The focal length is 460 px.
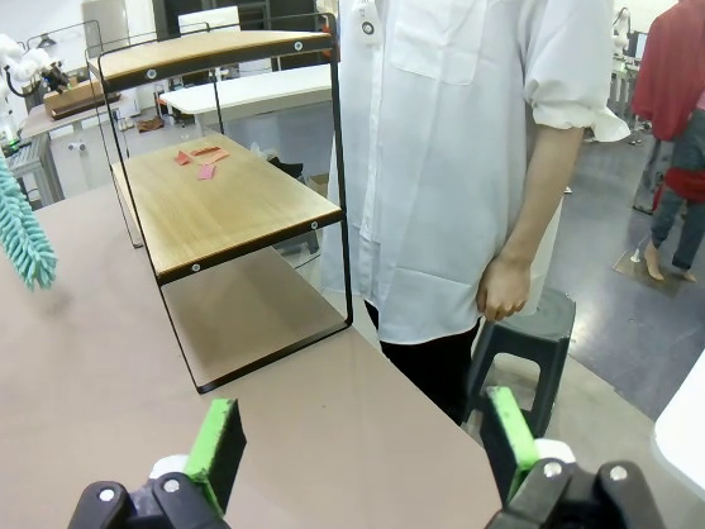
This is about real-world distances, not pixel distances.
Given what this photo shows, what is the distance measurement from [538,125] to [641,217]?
2484 millimetres

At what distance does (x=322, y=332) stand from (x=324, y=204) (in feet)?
0.523

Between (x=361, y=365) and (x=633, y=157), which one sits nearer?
(x=361, y=365)

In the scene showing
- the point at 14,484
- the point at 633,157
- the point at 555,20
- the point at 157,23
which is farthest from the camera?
the point at 157,23

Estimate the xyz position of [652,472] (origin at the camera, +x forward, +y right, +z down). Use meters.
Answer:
(1.092, 0.935, 0.638)

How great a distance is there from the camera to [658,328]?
5.349 ft

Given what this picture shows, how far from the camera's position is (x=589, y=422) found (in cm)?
128.9

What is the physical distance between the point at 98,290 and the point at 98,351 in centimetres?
15.5

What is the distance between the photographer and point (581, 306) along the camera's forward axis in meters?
1.806

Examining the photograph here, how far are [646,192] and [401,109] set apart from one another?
2.626 meters

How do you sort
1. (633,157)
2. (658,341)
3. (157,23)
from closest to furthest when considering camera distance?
(658,341) < (633,157) < (157,23)

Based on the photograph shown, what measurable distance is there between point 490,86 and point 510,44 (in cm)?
6.2

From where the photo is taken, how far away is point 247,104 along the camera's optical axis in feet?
5.870

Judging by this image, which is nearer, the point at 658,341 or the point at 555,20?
the point at 555,20

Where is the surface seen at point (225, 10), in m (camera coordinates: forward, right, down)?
(5.126, -1.621, -3.299)

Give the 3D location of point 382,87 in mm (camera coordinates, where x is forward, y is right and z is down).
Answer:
(621, 44, -253)

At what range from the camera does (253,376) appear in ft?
1.647

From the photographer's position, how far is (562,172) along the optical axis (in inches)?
21.24

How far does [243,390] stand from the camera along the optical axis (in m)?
0.484

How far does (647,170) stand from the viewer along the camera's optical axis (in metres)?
2.426

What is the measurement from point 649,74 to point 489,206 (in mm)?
1605

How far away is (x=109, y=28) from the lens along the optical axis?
5385 mm

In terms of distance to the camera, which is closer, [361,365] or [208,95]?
[361,365]
